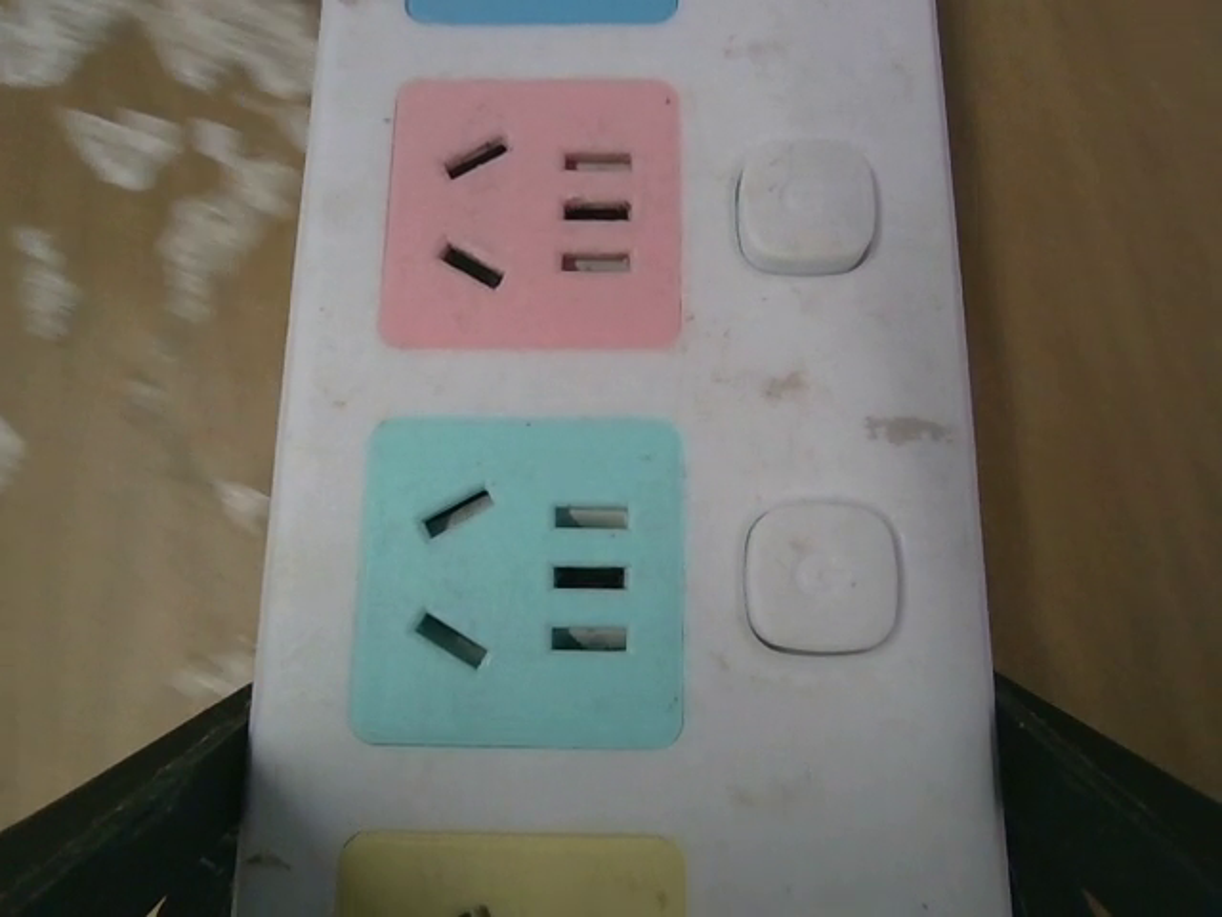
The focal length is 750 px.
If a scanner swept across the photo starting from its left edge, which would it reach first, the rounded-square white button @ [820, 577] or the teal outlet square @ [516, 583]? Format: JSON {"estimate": "the teal outlet square"}
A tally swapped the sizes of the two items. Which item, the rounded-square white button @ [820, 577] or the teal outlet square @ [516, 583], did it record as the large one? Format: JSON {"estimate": "the rounded-square white button"}
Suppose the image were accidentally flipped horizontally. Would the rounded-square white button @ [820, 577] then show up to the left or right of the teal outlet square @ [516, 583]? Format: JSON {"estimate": "left"}
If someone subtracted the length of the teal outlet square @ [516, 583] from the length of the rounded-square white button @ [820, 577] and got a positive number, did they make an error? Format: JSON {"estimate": "yes"}
